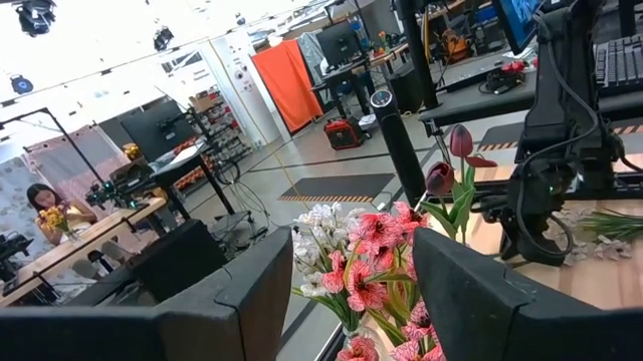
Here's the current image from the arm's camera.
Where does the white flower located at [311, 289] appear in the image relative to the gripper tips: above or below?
below
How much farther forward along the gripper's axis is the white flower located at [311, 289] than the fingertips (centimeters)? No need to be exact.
23
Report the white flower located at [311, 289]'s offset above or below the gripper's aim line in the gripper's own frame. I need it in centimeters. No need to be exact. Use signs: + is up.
-20
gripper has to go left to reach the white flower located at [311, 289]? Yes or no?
yes
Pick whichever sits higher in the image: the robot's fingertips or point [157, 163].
point [157, 163]
